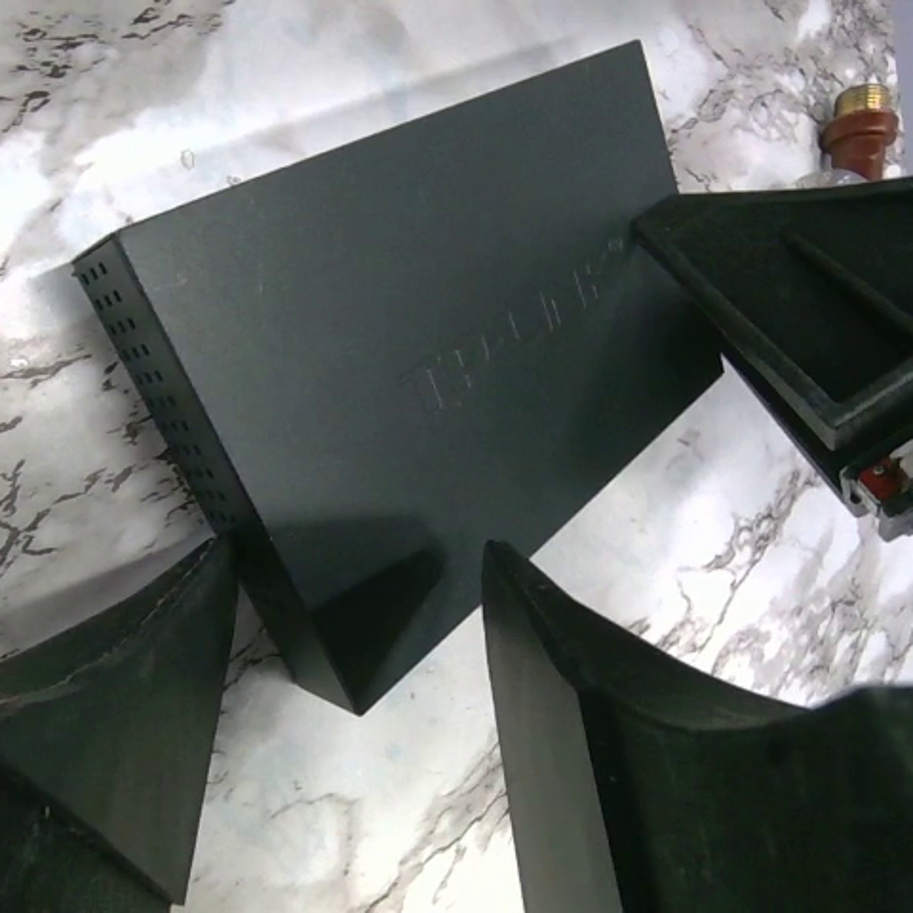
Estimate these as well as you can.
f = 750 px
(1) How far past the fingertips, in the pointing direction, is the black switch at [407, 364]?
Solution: Approximately 1.2 inches.
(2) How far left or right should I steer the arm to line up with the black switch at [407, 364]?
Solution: Looks like 0.4 inches right.
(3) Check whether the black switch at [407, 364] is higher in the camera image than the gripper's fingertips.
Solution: Yes.
